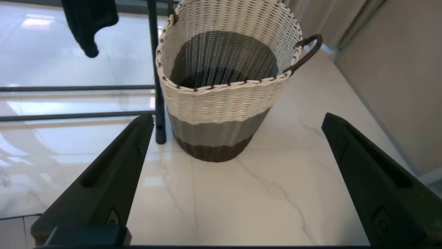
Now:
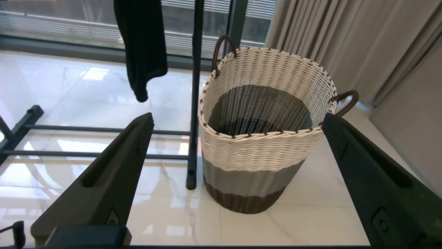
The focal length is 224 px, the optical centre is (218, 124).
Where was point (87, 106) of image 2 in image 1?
[31, 62]
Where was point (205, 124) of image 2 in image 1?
[164, 78]
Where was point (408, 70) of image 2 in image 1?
[373, 10]
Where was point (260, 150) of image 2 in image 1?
[225, 101]
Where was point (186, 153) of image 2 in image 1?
[153, 108]
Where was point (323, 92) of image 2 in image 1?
[289, 36]
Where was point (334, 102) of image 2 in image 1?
[299, 48]
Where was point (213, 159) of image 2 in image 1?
[178, 113]
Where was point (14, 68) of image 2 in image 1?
out of view
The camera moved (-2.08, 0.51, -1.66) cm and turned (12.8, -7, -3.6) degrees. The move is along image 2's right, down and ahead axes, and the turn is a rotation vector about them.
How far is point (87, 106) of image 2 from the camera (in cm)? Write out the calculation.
Match in image 1: (31, 62)
Lens distortion: small
With the camera's turn undone = (31, 62) rotated by (-12.8, 7, 3.6) degrees = (81, 107)
Parallax in x = 81 - 87 = -6 px, too small to triangulate
Estimated depth ~ 112.3 cm
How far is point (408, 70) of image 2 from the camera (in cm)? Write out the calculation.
Match in image 1: (373, 10)
Lens distortion: small
With the camera's turn undone = (373, 10) rotated by (-12.8, 7, 3.6) degrees = (408, 70)
Parallax in x = 408 - 408 = 0 px, too small to triangulate
Estimated depth ~ 125.2 cm
